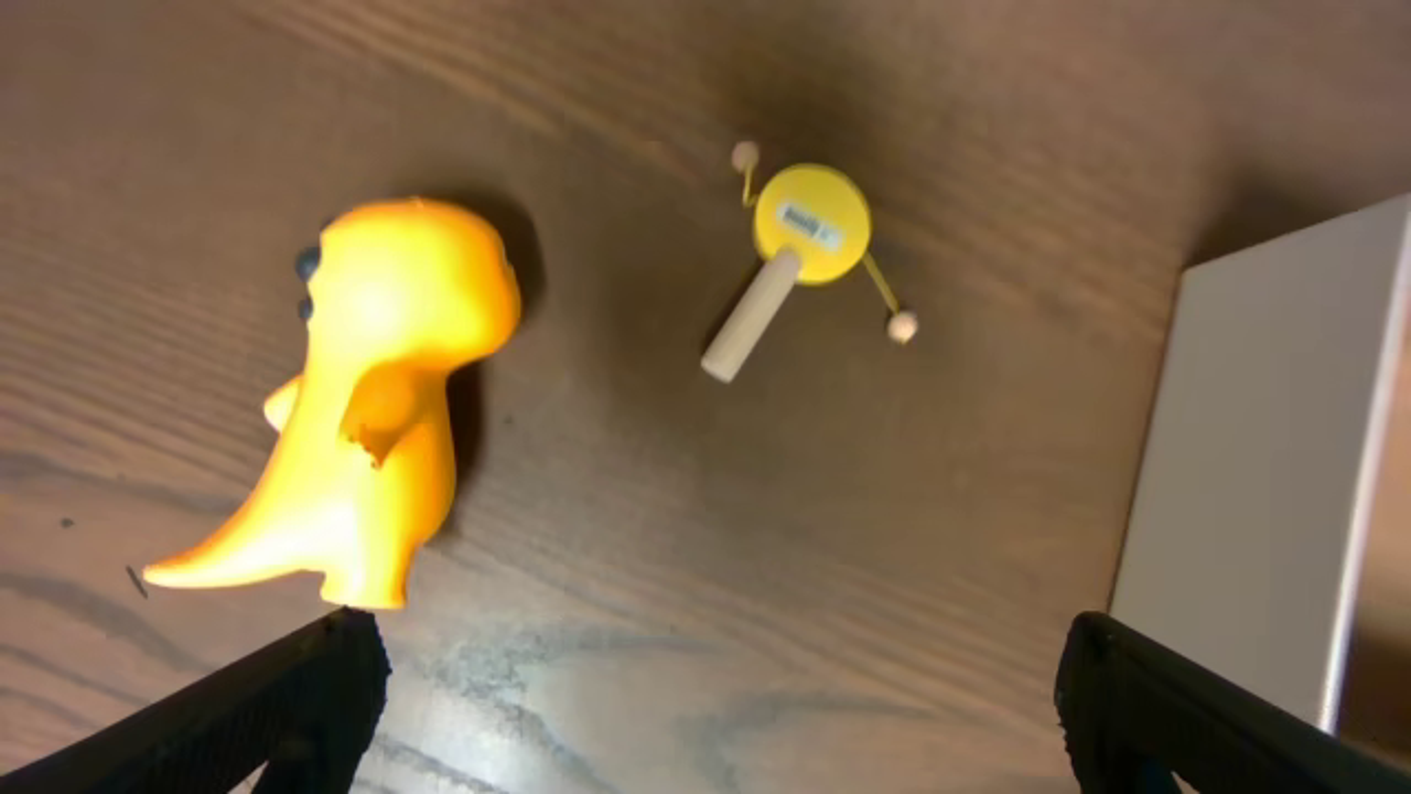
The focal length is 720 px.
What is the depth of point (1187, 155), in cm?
33.7
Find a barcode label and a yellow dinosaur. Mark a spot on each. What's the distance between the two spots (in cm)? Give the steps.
Barcode label: at (796, 217), depth ≈ 30.0 cm
Yellow dinosaur: at (413, 312), depth ≈ 23.1 cm
Gap across the image ≈ 14.1 cm
Depth gap = 30.0 - 23.1 = 6.9 cm
Total distance = sqrt(gap across the image^2 + depth gap^2) = sqrt(14.1^2 + 6.9^2) = 15.7 cm
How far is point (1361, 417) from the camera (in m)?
0.226
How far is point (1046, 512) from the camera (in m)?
0.312
